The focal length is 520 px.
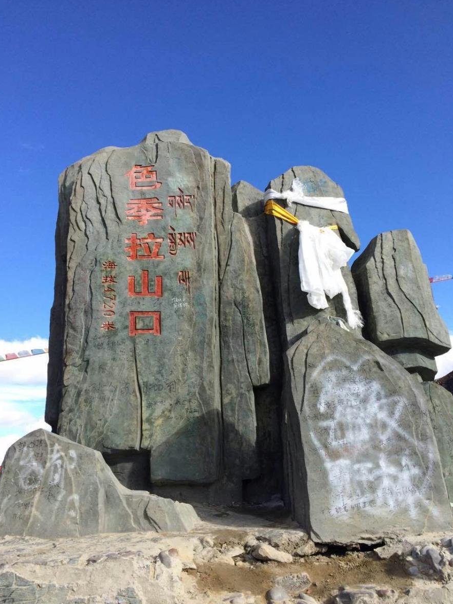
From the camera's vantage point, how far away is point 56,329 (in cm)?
623

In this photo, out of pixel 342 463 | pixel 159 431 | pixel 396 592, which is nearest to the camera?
pixel 396 592

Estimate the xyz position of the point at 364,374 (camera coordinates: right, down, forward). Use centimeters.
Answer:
(103, 54, 390)

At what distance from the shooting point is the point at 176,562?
314 cm

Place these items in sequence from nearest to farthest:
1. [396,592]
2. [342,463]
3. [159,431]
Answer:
1. [396,592]
2. [342,463]
3. [159,431]

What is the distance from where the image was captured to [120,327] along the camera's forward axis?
5422mm

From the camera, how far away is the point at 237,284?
18.9 feet

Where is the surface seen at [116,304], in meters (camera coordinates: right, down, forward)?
(-1.15, 0.02, 5.50)

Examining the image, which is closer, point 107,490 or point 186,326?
point 107,490

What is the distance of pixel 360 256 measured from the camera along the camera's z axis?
6.47m

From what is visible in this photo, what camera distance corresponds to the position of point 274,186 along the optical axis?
20.6ft

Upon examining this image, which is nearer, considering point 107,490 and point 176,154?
point 107,490

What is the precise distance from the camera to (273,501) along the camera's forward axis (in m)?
5.19

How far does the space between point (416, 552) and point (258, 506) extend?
2.17m

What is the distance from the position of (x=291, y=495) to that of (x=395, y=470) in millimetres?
934

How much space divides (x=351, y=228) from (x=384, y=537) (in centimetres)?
373

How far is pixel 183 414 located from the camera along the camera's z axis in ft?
16.9

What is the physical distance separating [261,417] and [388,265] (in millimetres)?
2234

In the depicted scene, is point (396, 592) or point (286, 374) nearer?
point (396, 592)

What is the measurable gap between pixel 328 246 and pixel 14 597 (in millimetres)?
4331

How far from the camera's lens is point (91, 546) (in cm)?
341

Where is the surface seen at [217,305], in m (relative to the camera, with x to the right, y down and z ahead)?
(-0.10, 0.04, 5.73)

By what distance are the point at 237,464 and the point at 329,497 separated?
1860 millimetres
